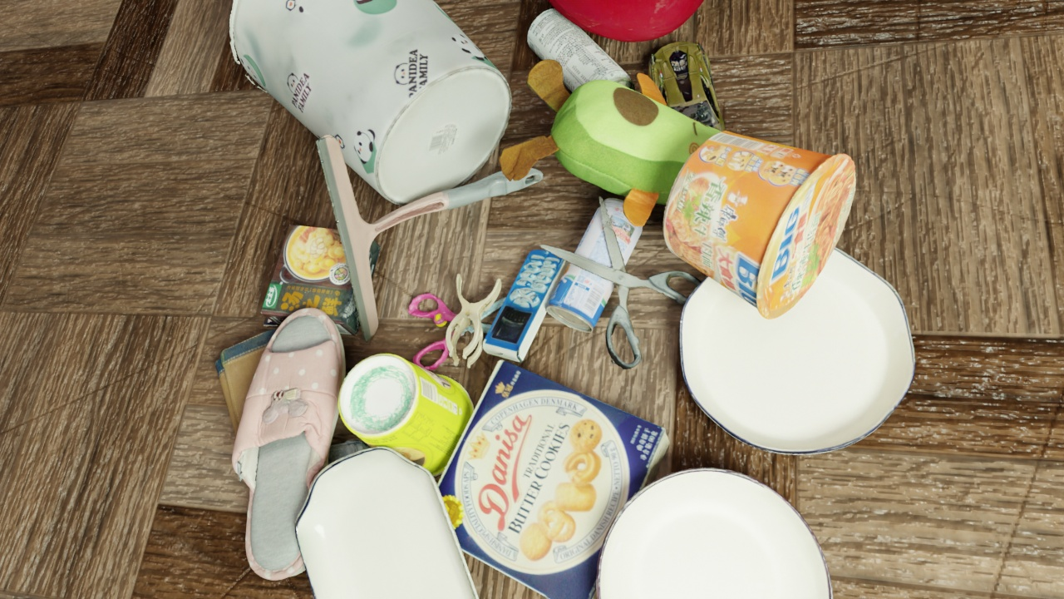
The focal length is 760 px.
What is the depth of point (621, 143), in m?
0.719
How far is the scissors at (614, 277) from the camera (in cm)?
75.5
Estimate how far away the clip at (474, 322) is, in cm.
80.2
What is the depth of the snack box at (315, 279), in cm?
87.7
